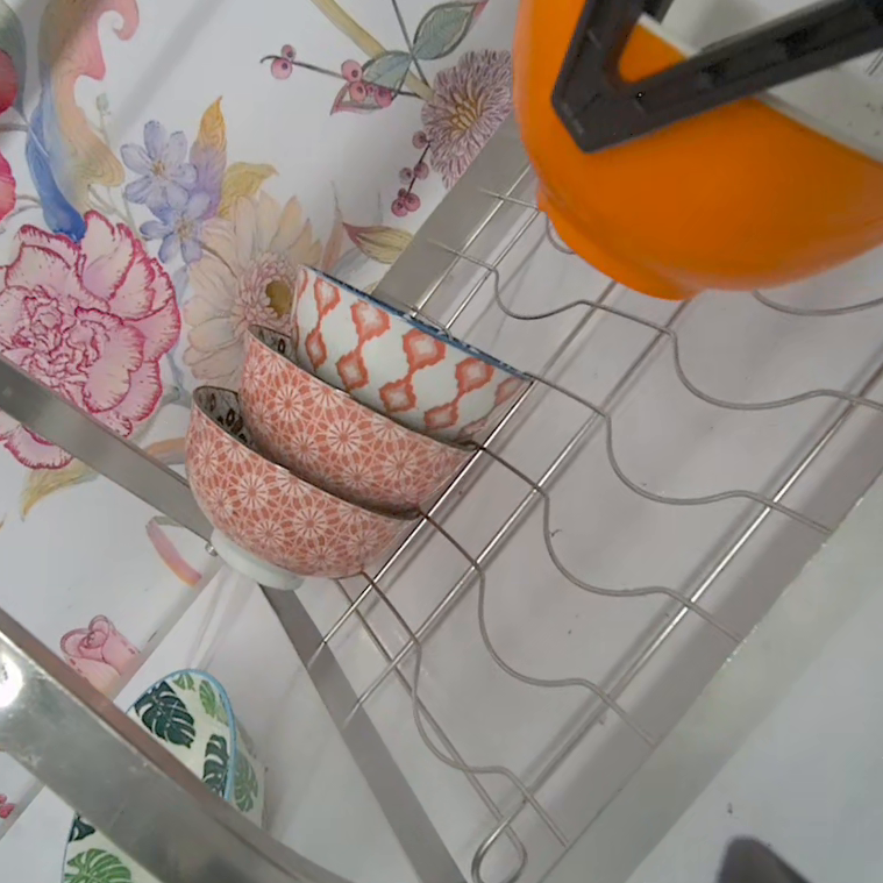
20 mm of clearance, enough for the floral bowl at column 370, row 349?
no
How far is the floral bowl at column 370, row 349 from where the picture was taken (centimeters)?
30.8
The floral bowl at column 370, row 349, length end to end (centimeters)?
9.5
